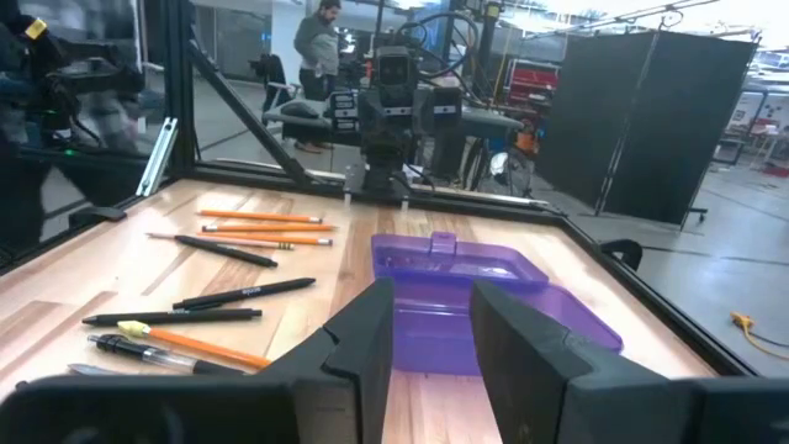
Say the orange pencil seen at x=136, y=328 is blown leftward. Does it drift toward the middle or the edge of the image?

The edge

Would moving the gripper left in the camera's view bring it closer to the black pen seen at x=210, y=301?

Yes

